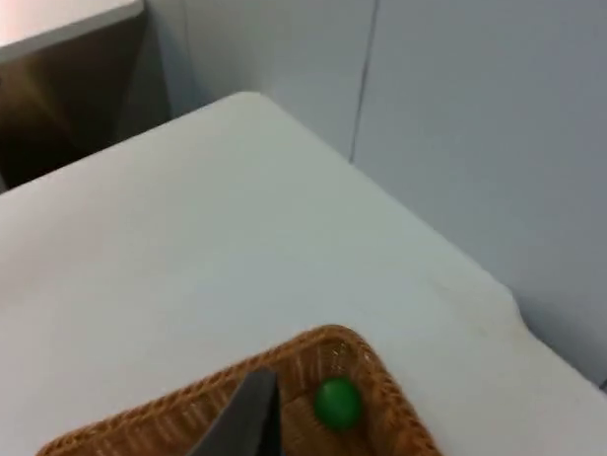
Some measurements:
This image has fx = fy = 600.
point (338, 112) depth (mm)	756
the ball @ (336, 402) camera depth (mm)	524
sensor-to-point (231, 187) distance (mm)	756
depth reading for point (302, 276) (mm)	664
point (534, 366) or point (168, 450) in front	point (168, 450)
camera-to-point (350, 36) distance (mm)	666
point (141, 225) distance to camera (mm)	703
